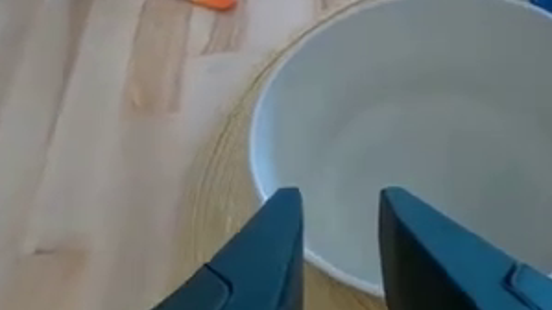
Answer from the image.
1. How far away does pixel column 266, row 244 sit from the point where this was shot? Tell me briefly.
The z-distance from the camera to pixel column 266, row 244 is 8.2 centimeters.
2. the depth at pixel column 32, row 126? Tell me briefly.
From where the picture was taken, pixel column 32, row 126 is about 40.9 centimeters away.
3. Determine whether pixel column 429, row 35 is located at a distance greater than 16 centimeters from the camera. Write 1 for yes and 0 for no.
1
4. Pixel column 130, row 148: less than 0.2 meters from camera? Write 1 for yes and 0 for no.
0
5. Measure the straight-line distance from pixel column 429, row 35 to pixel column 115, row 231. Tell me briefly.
Between pixel column 429, row 35 and pixel column 115, row 231, the distance is 20.4 centimeters.
